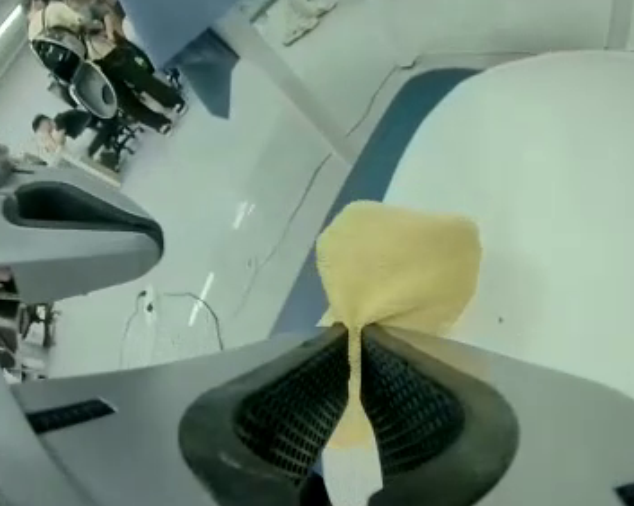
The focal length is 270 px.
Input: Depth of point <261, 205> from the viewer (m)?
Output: 1.058 m or so.
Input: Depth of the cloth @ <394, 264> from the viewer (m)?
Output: 0.117 m or so.
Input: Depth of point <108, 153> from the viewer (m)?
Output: 2.845 m or so.
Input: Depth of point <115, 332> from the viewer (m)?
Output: 1.467 m or so.
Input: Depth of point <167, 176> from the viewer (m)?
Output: 1.786 m or so.
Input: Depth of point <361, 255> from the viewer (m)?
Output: 0.119 m or so.
